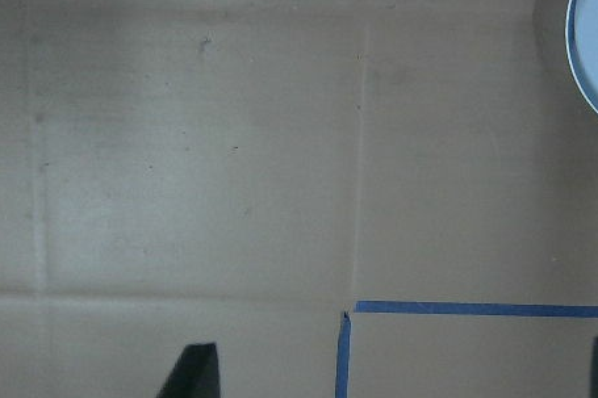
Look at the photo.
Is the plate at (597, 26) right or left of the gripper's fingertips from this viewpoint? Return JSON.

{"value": "right"}

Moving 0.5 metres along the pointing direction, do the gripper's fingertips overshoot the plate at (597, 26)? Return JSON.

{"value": true}

